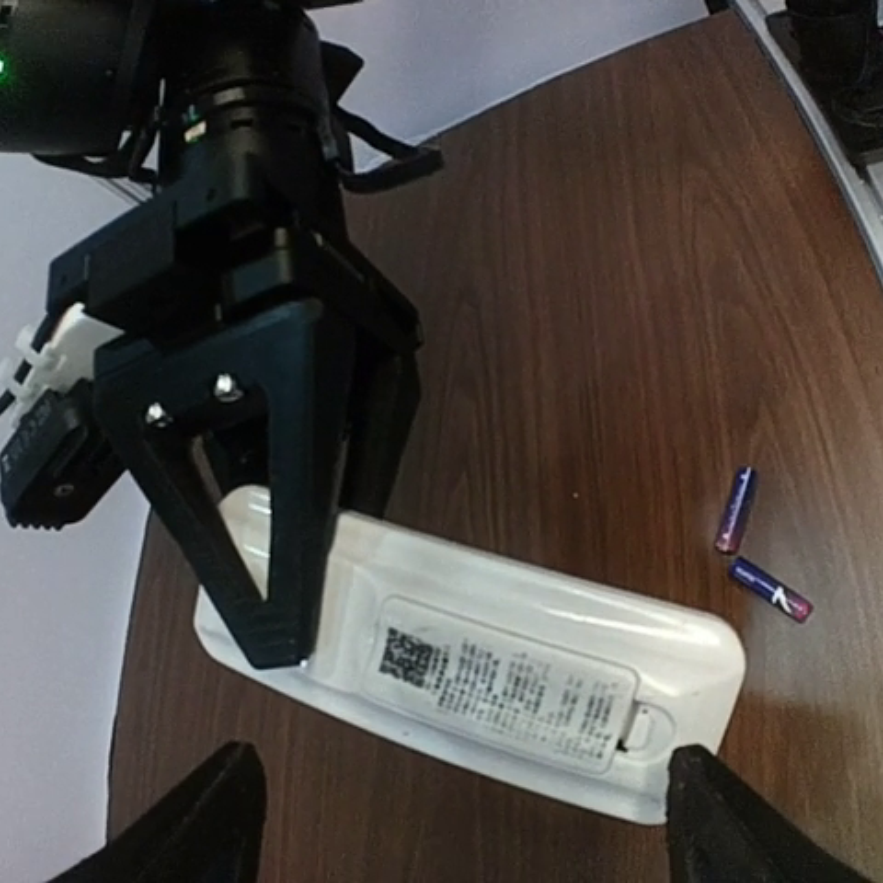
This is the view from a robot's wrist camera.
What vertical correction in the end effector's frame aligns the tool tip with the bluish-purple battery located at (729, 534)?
0.061 meters down.
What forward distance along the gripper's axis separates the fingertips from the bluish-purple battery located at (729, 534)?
0.177 meters.
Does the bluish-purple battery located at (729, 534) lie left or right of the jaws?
Right.
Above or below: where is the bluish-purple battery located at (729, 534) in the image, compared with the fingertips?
Above.
